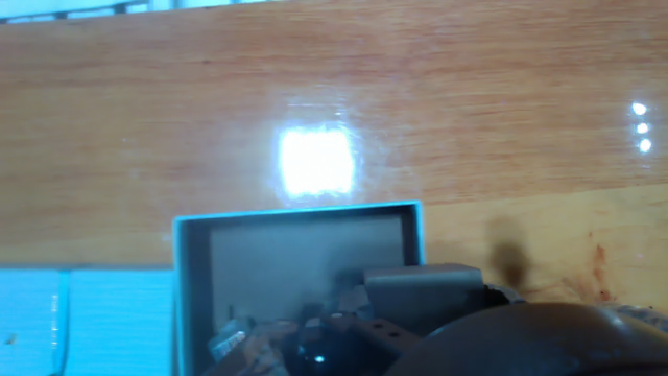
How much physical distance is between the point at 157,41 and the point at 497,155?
0.268 metres

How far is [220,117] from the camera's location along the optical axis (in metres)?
0.353

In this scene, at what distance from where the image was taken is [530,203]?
0.352 m

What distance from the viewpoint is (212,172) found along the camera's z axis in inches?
13.82

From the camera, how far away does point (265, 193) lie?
1.150 ft

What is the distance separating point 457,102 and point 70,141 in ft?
0.949

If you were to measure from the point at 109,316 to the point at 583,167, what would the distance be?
35.0 centimetres

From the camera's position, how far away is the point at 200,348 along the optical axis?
311 mm

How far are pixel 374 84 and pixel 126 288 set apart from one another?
0.737 feet

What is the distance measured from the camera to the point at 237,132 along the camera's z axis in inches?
13.89

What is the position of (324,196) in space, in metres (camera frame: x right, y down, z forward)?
(-0.013, 0.004, 0.351)

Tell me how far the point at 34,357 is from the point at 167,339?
0.287 feet

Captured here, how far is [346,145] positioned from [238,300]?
13.8 centimetres

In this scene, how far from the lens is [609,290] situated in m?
0.349

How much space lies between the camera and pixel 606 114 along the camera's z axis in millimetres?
356

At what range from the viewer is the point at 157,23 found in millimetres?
356

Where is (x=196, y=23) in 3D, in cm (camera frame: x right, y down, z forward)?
(-10.8, -12.6, 35.7)

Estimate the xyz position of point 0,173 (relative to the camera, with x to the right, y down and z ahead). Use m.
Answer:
(-0.251, -0.013, 0.349)
